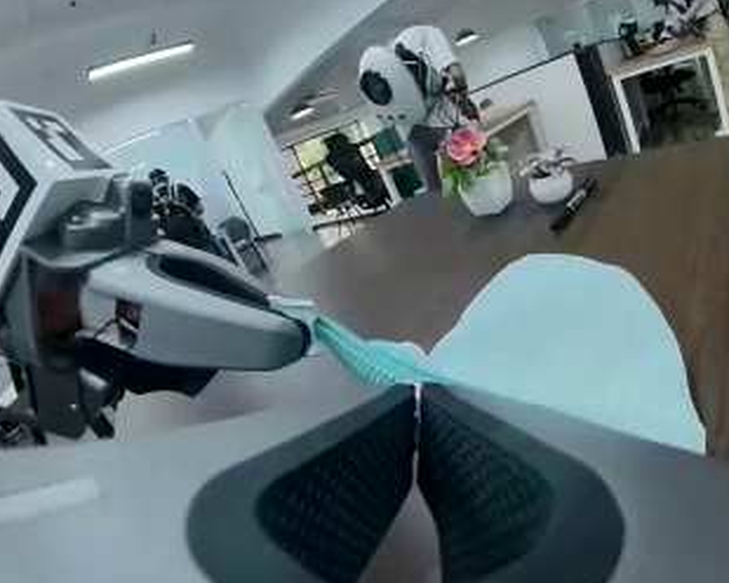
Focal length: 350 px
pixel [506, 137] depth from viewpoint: 2320 mm
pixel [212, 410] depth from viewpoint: 404 mm
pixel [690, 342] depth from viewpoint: 171 mm
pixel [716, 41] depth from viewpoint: 1292 mm
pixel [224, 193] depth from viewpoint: 5179 mm
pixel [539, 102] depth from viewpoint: 2229 mm
